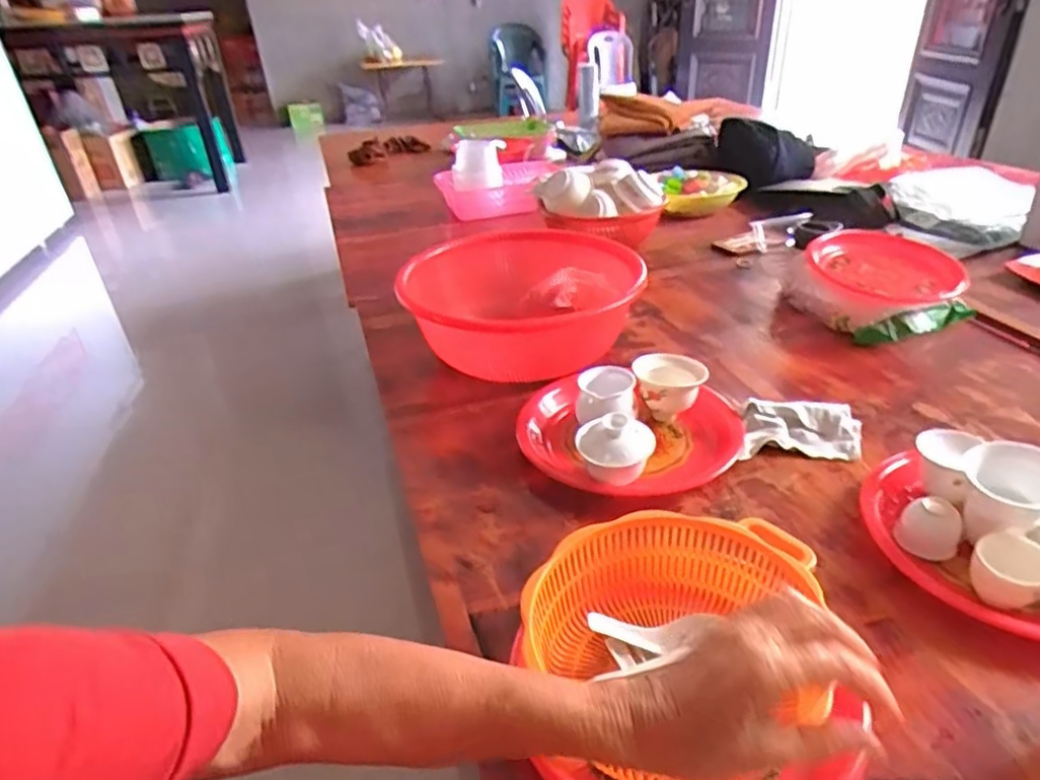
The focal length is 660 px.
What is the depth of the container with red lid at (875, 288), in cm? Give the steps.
Endpoints: (790, 303), (949, 255)
True size ≈ 26.4 cm
Size in pixels = √((949 - 790)² + (303 - 255)²) = 166 px
Distance from the camera = focal length × true size / size in pixels = 660 × 26.4 / 166 = 105.0 cm
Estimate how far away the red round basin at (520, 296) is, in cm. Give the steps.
Endpoints: (394, 293), (648, 275)
True size ≈ 38.2 cm
Size in pixels = √((648 - 394)² + (293 - 275)²) = 255 px
Distance from the camera = focal length × true size / size in pixels = 660 × 38.2 / 255 = 98.9 cm
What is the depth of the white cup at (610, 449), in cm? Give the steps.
Endpoints: (574, 446), (656, 446)
True size ≈ 8.7 cm
Size in pixels = 656 - 574 = 82 px
Distance from the camera = focal length × true size / size in pixels = 660 × 8.7 / 82 = 70.0 cm
